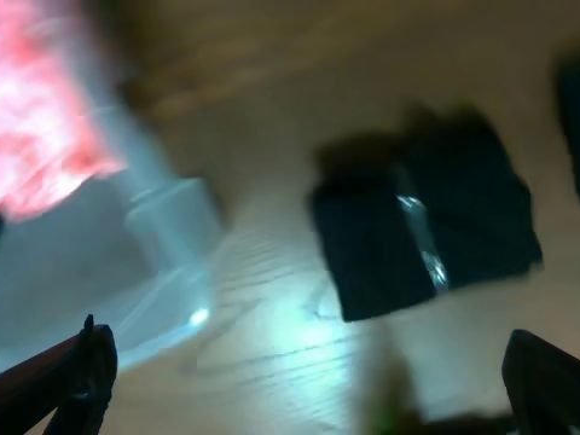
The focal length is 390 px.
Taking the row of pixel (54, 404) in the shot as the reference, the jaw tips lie above it.
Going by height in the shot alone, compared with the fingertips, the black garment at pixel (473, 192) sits higher.
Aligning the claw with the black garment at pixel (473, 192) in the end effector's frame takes 127 millimetres right and 39 millimetres down.
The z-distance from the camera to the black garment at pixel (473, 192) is 306 millimetres.
